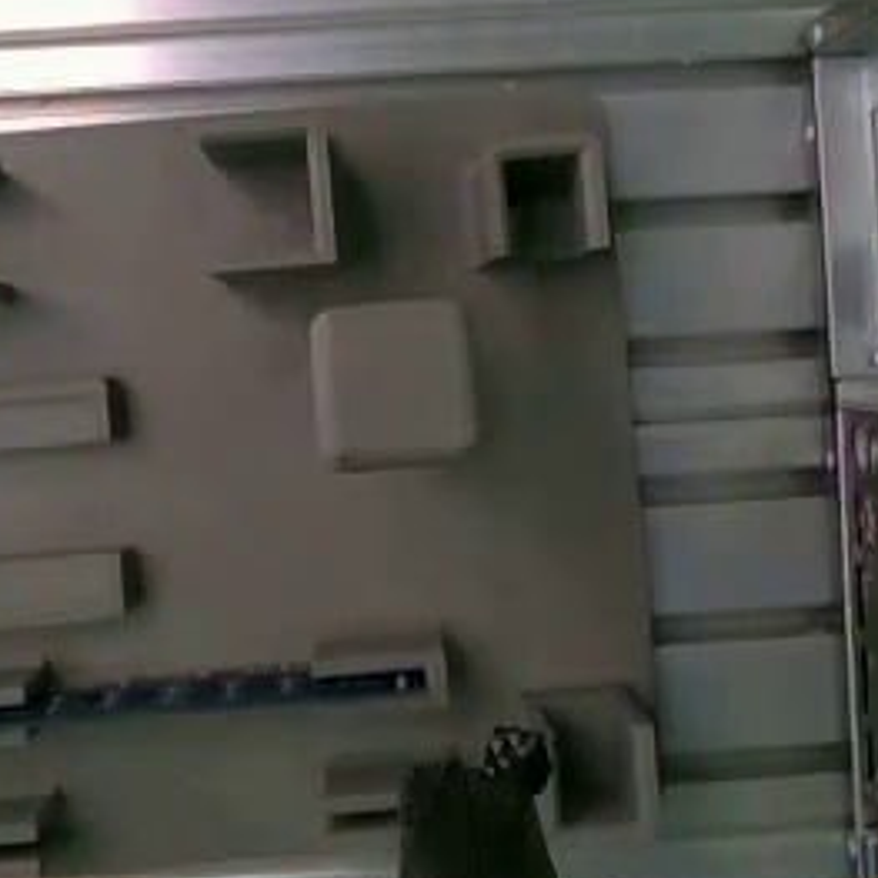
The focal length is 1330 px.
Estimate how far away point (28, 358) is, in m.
0.368
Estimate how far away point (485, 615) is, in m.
0.370
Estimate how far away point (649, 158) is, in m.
0.381
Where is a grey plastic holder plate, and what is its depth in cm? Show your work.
Position in the image: (248, 489)
Endpoints: (216, 120), (278, 855)
Size in pixels = sqrt((278 - 216)**2 + (855 - 120)**2) = 738 px
Actual size ~ 20.2 cm
Depth = focal length * actual size / size in pixels = 1330 * 20.2 / 738 = 36.4 cm
